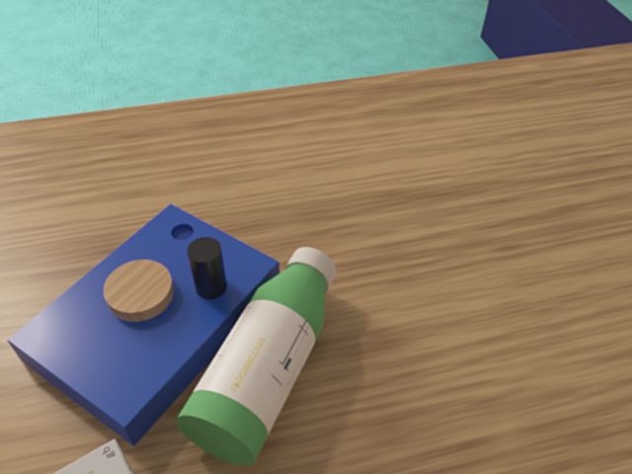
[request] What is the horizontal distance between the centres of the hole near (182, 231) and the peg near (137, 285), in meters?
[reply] 0.055 m
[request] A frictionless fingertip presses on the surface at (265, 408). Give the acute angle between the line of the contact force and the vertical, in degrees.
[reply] 57°
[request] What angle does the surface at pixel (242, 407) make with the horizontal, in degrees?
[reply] 27°
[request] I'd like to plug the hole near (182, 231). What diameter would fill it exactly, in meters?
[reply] 0.015 m
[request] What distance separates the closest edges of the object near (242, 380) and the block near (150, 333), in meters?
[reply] 0.005 m
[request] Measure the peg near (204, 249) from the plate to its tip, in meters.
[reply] 0.035 m
